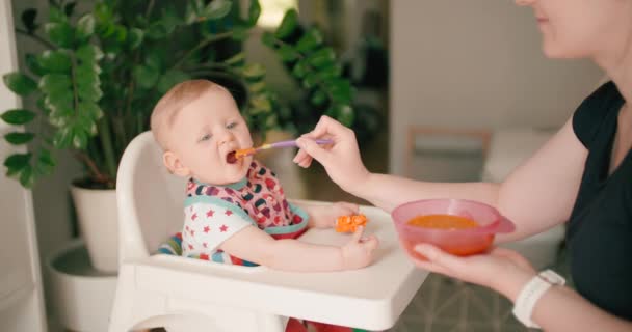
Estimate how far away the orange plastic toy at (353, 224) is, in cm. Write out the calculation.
Edge pixels: (335, 226), (367, 221)
Physical size ≈ 6.4 cm
Size in pixels = √((367 - 335)² + (226 - 221)²) = 32 px
Focal length ≈ 680 px
Distance from the camera = focal length × physical size / size in pixels = 680 × 6.4 / 32 = 136.0 cm
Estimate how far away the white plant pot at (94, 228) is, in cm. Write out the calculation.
Edge pixels: (93, 188), (98, 271)
Physical size ≈ 23.8 cm
Size in pixels = √((98 - 93)² + (271 - 188)²) = 83 px
Distance from the camera = focal length × physical size / size in pixels = 680 × 23.8 / 83 = 195.0 cm
